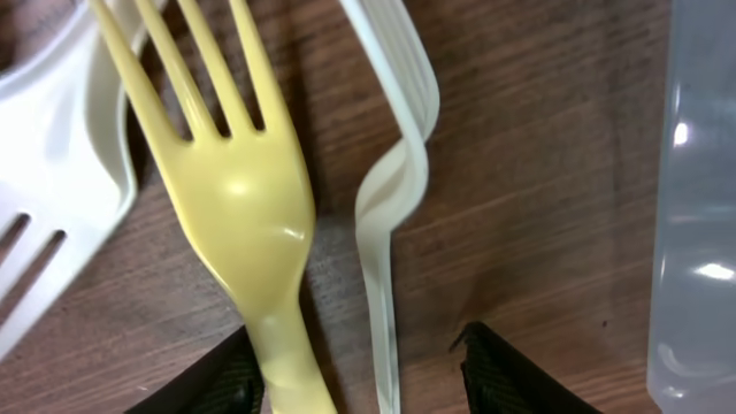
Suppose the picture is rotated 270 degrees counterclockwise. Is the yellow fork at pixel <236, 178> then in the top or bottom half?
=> top
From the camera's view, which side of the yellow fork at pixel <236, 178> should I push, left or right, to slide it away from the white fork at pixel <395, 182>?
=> right
